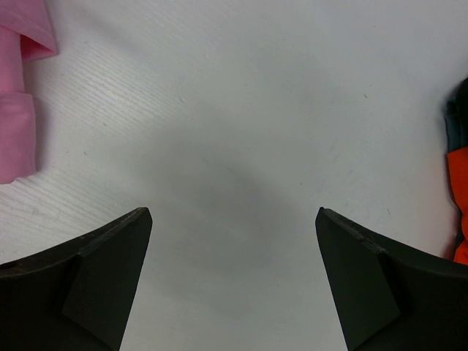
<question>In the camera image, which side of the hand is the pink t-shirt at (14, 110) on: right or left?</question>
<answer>left</answer>
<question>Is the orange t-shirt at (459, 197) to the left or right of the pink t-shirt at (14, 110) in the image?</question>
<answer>right</answer>
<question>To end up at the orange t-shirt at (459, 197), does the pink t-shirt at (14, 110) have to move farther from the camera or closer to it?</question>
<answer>farther</answer>
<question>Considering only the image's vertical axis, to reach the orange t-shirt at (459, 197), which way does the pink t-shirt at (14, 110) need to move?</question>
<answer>down</answer>
